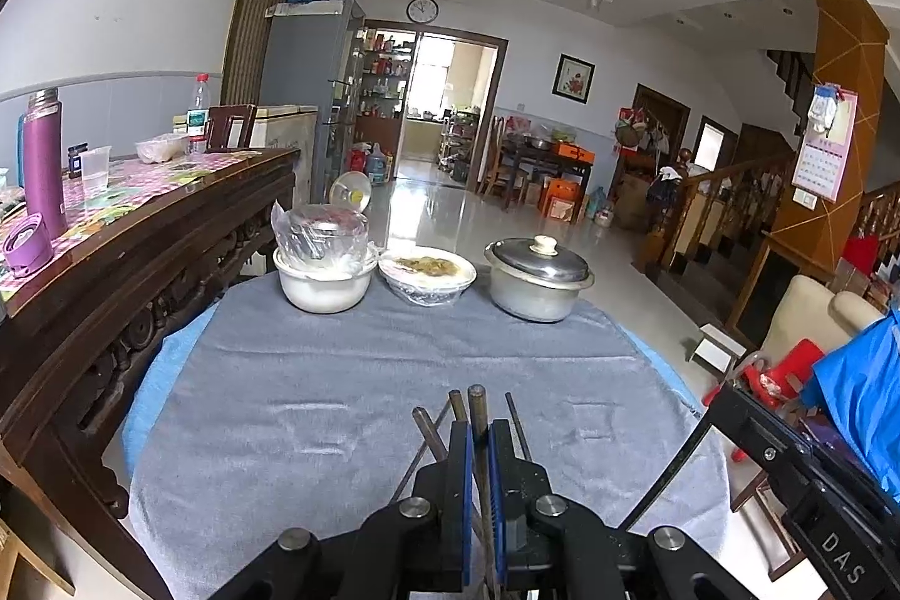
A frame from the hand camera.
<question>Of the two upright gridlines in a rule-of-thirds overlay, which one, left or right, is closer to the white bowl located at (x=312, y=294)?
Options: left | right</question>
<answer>left</answer>
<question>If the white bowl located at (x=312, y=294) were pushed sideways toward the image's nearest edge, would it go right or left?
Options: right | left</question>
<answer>left</answer>
